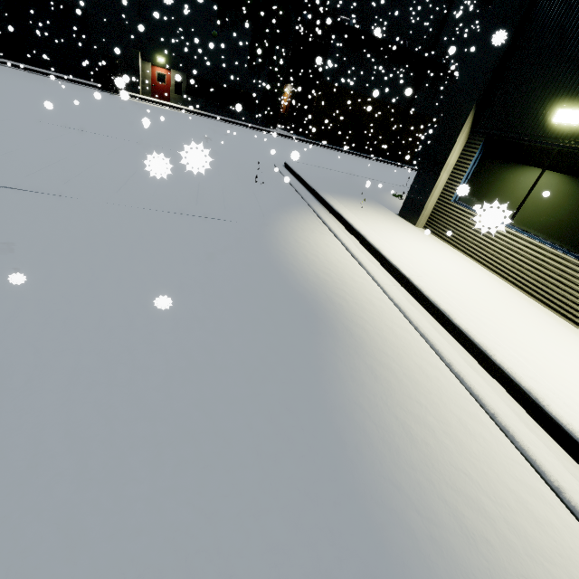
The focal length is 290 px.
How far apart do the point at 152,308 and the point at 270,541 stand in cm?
222

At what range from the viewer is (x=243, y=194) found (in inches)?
291

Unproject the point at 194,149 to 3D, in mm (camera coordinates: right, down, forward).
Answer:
(-581, -851, 1762)

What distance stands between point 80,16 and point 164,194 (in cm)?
2720

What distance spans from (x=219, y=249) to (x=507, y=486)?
4.13 m

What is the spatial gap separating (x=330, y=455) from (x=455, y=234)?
644cm

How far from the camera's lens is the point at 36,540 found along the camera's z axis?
1384 millimetres

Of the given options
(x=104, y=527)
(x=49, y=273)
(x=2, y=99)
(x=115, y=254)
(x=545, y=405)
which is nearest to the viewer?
(x=104, y=527)

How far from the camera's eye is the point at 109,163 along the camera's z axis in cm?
682

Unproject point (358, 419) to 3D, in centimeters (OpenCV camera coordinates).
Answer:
(58, 108, 241)

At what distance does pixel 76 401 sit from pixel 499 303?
5.53 m

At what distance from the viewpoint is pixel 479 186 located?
647cm

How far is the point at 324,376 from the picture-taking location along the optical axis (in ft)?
8.96

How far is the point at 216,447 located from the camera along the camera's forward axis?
195 centimetres

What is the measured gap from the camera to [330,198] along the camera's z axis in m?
7.99

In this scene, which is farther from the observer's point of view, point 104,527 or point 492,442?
point 492,442

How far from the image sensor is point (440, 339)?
11.9 ft

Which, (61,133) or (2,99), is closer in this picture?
(61,133)

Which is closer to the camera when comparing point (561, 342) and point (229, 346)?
point (229, 346)

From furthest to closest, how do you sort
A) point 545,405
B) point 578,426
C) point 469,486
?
point 545,405 > point 578,426 > point 469,486

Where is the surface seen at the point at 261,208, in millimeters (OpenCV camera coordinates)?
(-642, -1884, 6734)

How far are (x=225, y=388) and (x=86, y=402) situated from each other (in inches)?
37.5

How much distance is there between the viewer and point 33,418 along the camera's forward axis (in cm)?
183
